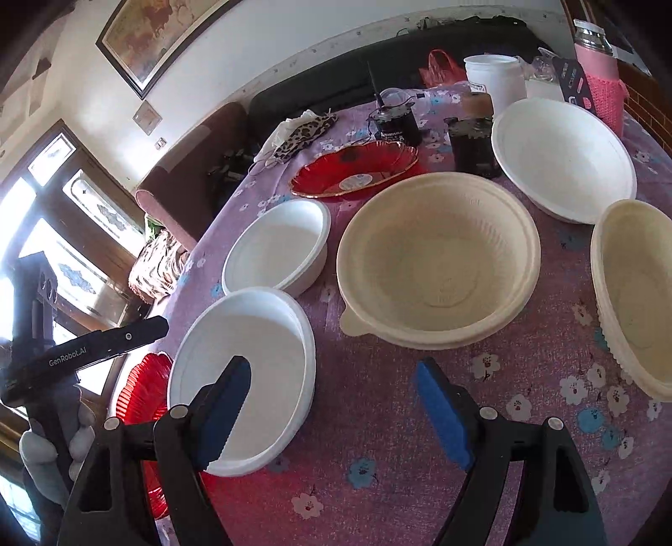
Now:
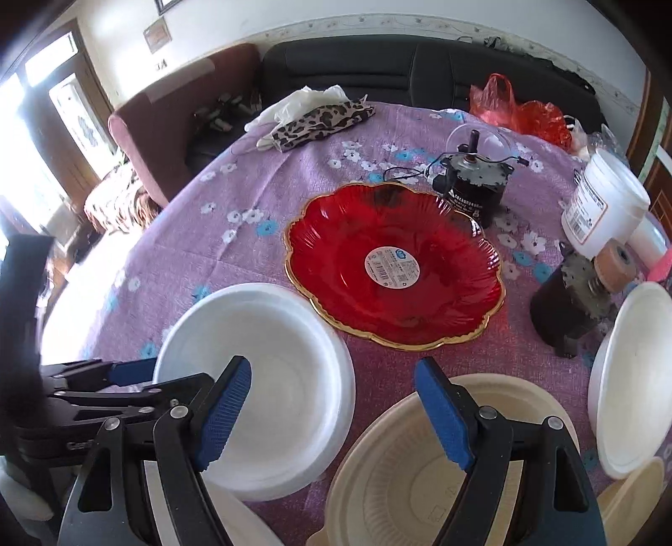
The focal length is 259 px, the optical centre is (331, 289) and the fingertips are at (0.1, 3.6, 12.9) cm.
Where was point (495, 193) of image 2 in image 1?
[405, 120]
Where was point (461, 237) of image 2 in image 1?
[396, 154]
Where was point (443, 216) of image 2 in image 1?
[383, 149]
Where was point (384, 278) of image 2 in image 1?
[350, 186]
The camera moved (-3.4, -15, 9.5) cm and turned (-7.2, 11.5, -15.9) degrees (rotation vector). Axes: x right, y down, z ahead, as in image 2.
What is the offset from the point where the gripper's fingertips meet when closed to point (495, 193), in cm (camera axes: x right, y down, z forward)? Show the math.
Same point in image 1: (405, 120)
Lens distortion: large, but it has little effect on this depth
With the camera's turn undone = (405, 120) rotated by (7.2, -11.5, 15.9) degrees = (404, 103)
Shift in x = 404 - 495 = -91 px
Pixels from centre = 404 - 331 = 73 px
Depth = (focal length · move right - pixels from centre · move ahead) / shift = (259 · (-3.4) - 73 · 9.5) / (-91) = (-880.6 - 693.5) / (-91) = -1574.1 / (-91) = 17.3 cm
Right of the camera ≈ 13.6 cm
Down from the camera ≈ -8.1 cm
From the fingertips = (right, down, depth) - fingertips = (13.6, -8.1, 17.3) - (0.1, 3.6, 12.9) = (13.5, -11.7, 4.4) cm
Between the fingers? no
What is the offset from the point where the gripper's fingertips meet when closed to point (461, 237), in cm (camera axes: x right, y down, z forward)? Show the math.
Same point in image 1: (396, 154)
Lens distortion: too large to triangulate
Depth by eye ≈ 19.3 cm
Right of the camera ≈ 10.9 cm
Down from the camera ≈ -4.4 cm
From the fingertips = (right, down, depth) - fingertips = (10.9, -4.4, 19.3) - (0.1, 3.6, 12.9) = (10.8, -8.0, 6.4) cm
Between the fingers? no
